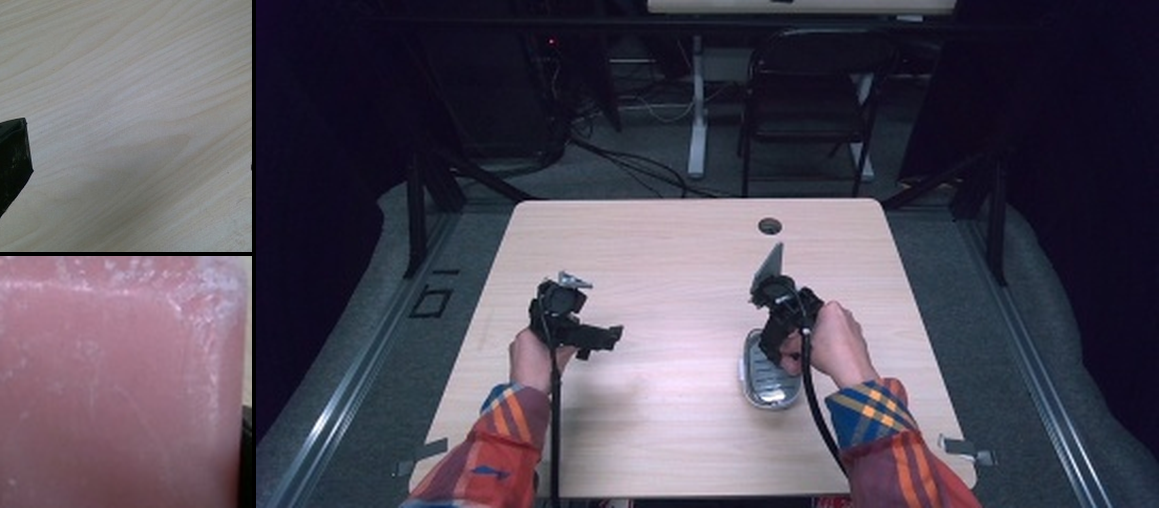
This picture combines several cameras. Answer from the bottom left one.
The spot at pixel (155, 299) has a depth from the camera of 7.9 centimeters.
The spot at pixel (18, 355) has a depth from the camera of 7.8 centimeters.
The spot at pixel (74, 401) has a depth from the camera of 8.0 centimeters.
The spot at pixel (219, 411) has a depth from the camera of 8.3 centimeters.
The spot at pixel (145, 457) has a depth from the camera of 8.2 centimeters.
The spot at pixel (128, 423) has a depth from the camera of 8.1 centimeters.
